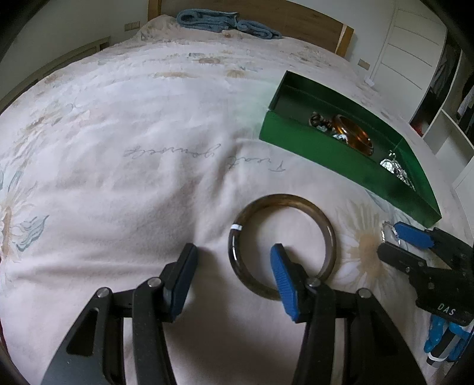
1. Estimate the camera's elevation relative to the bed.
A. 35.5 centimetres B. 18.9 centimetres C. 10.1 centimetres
C
